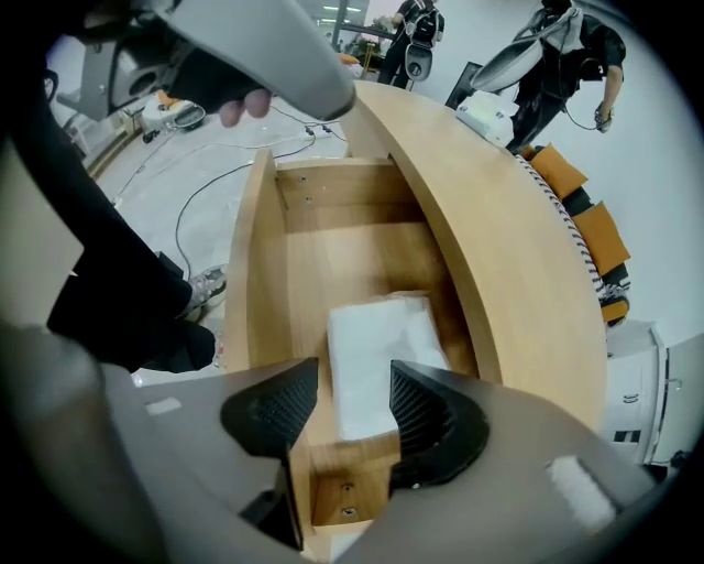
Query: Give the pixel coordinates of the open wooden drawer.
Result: x=263, y=252
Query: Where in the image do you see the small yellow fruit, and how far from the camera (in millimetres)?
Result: Small yellow fruit not visible
